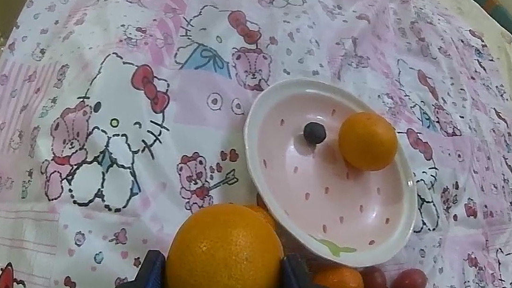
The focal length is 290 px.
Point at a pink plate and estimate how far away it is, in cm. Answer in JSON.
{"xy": [351, 216], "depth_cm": 25.7}
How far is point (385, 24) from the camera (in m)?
0.405
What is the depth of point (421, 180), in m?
0.284
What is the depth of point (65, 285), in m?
0.163
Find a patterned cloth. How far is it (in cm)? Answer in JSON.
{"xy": [145, 44], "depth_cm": 24.5}
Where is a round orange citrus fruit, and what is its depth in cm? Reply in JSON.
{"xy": [367, 139], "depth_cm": 24.5}
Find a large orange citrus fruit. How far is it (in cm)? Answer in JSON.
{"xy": [224, 256], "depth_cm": 10.4}
